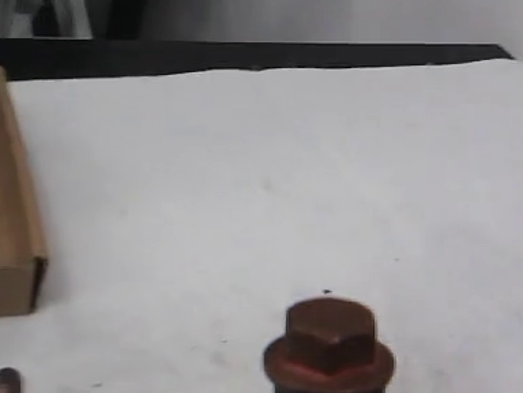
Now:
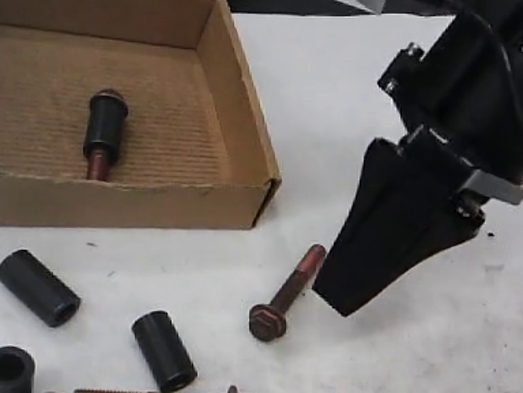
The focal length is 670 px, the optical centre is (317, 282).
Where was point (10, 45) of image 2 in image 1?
out of view
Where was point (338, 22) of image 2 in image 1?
[157, 81]
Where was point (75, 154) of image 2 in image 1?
out of view
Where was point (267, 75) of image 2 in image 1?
[69, 142]
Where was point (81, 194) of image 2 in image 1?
out of view
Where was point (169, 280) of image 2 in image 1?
out of view
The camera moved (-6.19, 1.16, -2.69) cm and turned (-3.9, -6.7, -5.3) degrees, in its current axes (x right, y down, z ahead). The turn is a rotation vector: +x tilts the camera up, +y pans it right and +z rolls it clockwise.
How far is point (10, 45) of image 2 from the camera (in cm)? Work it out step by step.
In image 1: out of view, so can't triangulate
Estimated depth ≈ 38.4 cm
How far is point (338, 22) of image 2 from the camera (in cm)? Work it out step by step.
In image 1: (157, 81)
Lens distortion: small
Corrected for the turn = (157, 81) rotated by (3.9, 6.7, 5.3) degrees = (256, 24)
Shift in x = 256 - 338 = -82 px
Pixels from centre = 256 - 317 = -61 px
Depth = (focal length · move right - pixels from centre · move ahead) / shift = (670 · (-6.19) - (-61) · (-2.69)) / (-82) = (-4147.3 - 164.09) / (-82) = -4311.39 / (-82) = 52.6 cm
